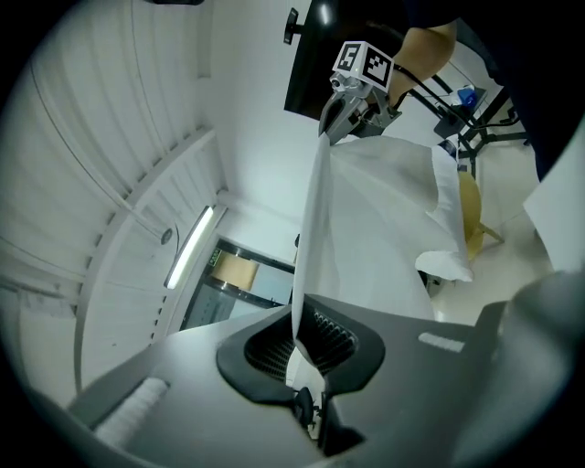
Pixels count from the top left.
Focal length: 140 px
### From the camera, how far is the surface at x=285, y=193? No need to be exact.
222 centimetres

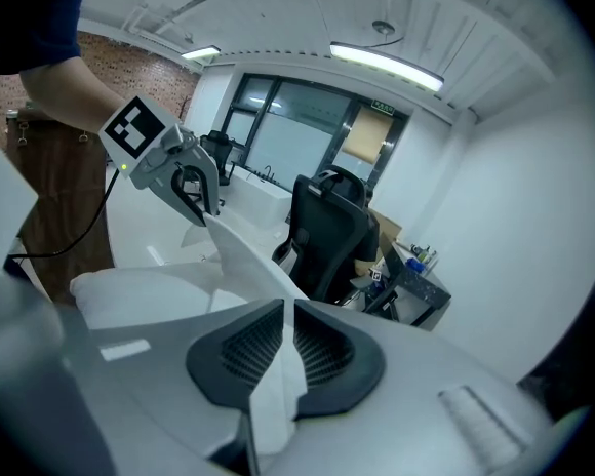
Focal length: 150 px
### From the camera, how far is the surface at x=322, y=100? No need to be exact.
211 centimetres

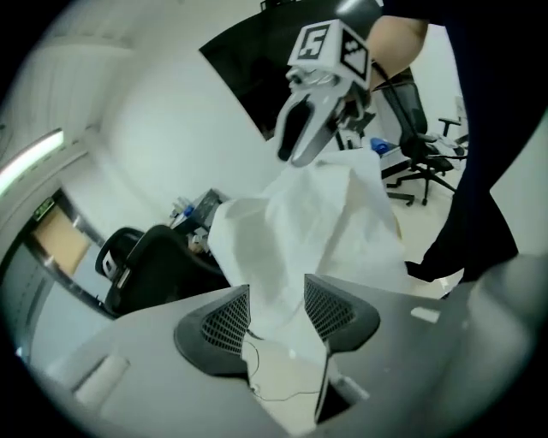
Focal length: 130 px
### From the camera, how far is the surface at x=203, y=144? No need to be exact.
108 centimetres

